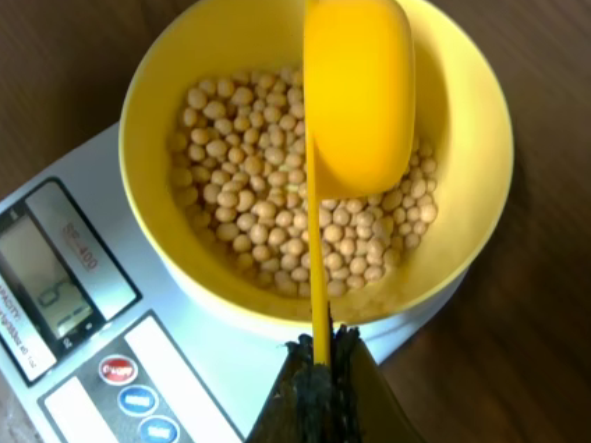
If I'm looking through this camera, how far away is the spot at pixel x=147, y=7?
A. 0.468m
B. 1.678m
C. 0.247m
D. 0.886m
C. 0.247m
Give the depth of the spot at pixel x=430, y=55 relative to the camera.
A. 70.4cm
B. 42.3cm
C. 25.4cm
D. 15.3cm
D. 15.3cm
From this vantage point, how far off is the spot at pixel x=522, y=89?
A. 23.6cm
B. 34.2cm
A. 23.6cm
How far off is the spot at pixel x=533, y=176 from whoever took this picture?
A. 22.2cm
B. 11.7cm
A. 22.2cm
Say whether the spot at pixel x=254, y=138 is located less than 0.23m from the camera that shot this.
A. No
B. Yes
B. Yes
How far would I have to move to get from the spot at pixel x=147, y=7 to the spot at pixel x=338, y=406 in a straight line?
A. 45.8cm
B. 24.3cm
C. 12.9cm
B. 24.3cm
